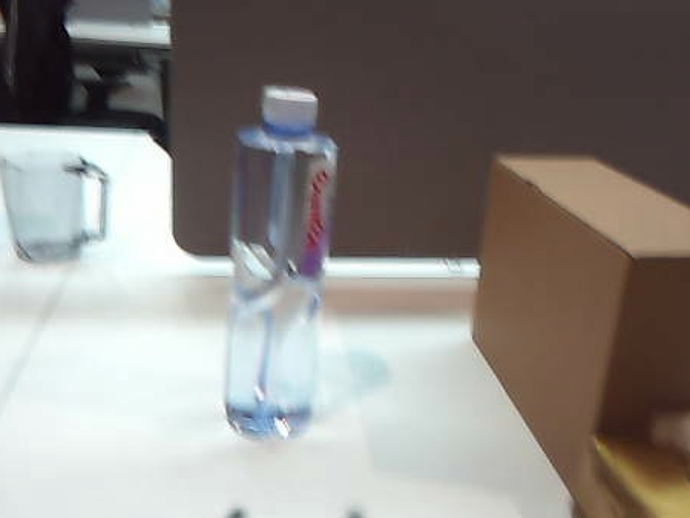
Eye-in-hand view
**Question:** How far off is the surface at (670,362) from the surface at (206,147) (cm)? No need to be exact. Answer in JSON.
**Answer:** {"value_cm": 46}

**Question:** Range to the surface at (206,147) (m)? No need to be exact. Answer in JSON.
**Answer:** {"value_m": 0.69}

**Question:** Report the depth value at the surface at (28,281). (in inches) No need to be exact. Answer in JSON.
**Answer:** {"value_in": 27}

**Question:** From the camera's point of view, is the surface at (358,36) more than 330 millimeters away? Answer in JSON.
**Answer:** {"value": true}

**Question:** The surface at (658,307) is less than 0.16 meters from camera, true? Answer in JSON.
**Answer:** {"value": false}

